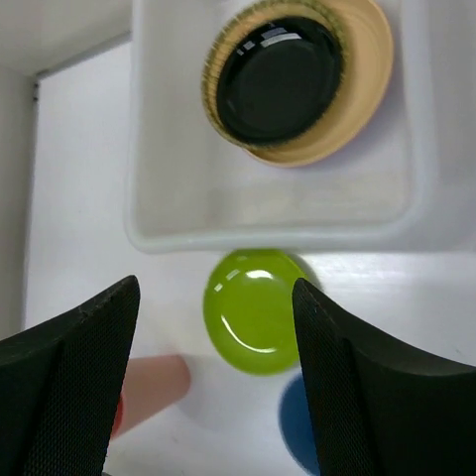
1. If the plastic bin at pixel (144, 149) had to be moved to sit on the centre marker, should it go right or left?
Right
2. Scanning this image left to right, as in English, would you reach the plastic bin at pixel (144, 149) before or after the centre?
Before
